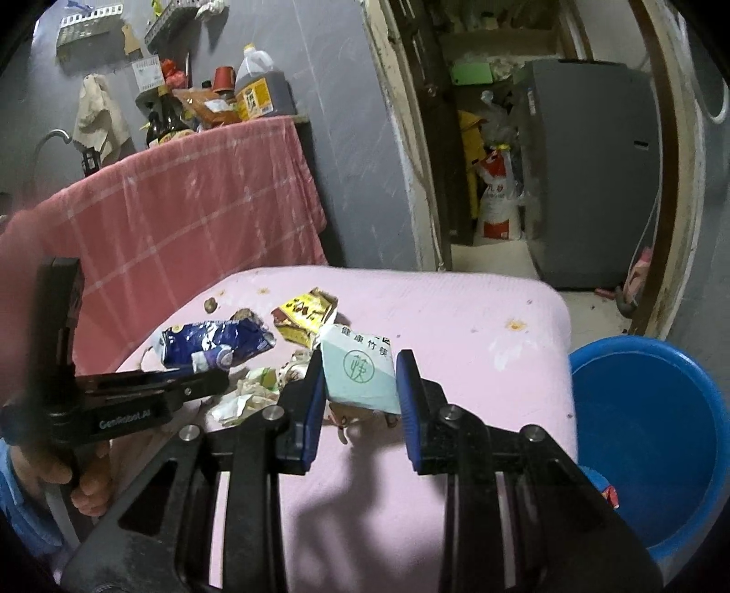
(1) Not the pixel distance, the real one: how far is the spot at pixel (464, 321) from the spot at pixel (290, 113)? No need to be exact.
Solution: 64 cm.
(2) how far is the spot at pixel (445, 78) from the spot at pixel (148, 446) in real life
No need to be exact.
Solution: 162 cm.
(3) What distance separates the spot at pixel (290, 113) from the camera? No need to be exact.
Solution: 57 cm.
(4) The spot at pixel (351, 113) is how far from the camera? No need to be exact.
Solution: 55 cm.
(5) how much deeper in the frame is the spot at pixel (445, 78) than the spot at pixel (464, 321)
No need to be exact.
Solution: 87 cm.
